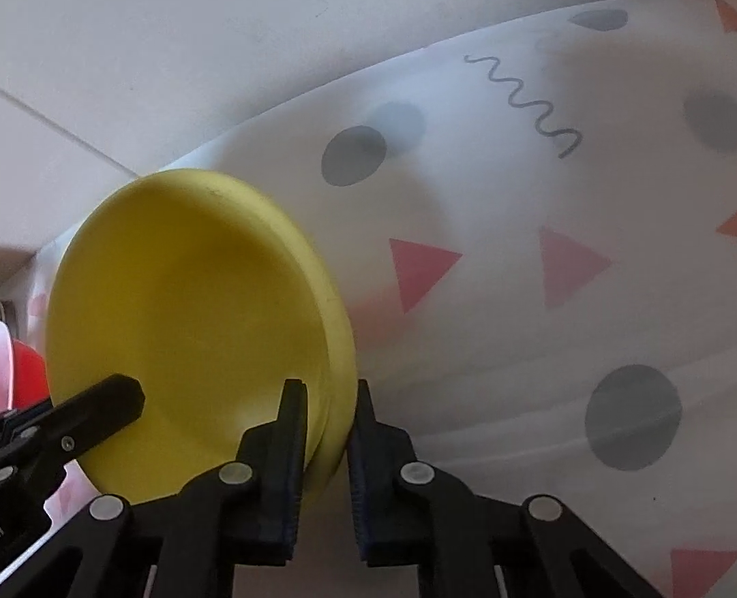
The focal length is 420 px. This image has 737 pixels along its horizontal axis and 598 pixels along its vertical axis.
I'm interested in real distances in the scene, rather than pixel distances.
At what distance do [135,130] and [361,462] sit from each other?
267 mm

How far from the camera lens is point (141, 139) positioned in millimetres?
249

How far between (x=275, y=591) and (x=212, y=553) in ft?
0.418

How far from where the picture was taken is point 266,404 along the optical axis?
152 mm

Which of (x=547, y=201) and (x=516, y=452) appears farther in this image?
(x=547, y=201)

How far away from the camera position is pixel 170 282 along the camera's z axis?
0.153m

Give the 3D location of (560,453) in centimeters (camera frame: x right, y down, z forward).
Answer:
(6.7, 5.3, 12.8)

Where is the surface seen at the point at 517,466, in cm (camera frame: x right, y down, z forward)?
(5.3, 5.8, 13.3)

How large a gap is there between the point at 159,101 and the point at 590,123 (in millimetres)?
248

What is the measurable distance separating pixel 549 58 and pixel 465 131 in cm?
6.5

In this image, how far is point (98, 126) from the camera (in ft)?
0.743

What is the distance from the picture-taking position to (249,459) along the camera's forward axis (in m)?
0.084

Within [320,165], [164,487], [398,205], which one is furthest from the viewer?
[320,165]

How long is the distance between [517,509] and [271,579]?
5.18 inches

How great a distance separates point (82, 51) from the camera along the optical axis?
17.1 centimetres

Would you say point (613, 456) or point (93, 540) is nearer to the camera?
point (93, 540)

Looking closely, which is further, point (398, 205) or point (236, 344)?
point (398, 205)

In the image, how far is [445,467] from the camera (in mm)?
142

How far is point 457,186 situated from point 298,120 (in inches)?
4.35

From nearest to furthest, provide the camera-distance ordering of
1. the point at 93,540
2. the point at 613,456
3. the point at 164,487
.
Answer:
the point at 93,540 < the point at 613,456 < the point at 164,487

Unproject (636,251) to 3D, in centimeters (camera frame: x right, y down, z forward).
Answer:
(10.3, -1.6, 13.6)

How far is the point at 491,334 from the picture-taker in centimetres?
15.2

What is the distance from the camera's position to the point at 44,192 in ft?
0.869
